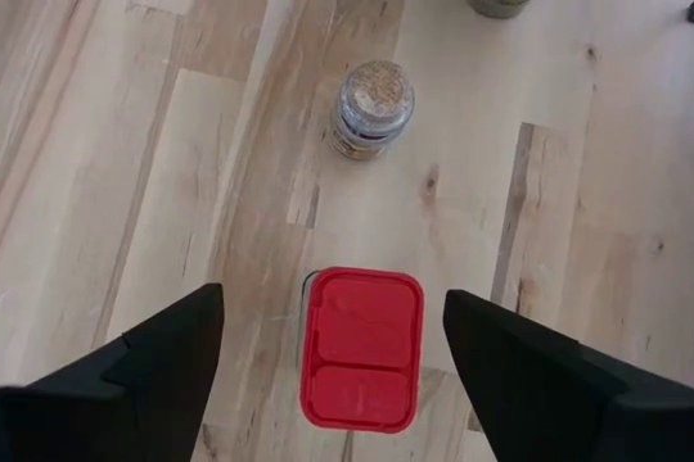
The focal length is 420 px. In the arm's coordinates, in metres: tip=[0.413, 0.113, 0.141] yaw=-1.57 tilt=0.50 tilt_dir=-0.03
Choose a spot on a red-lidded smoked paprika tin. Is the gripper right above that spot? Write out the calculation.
Red-lidded smoked paprika tin: pixel (363, 302)
Going straight down, the gripper lands at: (320, 300)
Gap right in the picture ≈ 0.017 m
Gap up in the picture ≈ -0.001 m
Picture right, in the arm's axes = (cos(yaw), sin(yaw)) = (cos(-1.57), sin(-1.57)) = (0.001, -1.000)
Picture up, in the arm's axes = (-sin(yaw), cos(yaw)) = (1.000, 0.001)
Move = gap right × picture right + gap up × picture up = 0.017 × (0.001, -1.000) + (-0.001) × (1.000, 0.001) = (-0.001, -0.017) m
Target = tip + move = (0.413, 0.113) + (-0.001, -0.017) = (0.412, 0.096) m
Distance to move = √((-0.001)² + (-0.017)²) = 0.017 m
Lined up (within 0.02 m)? 0.017 < 0.02, so yes
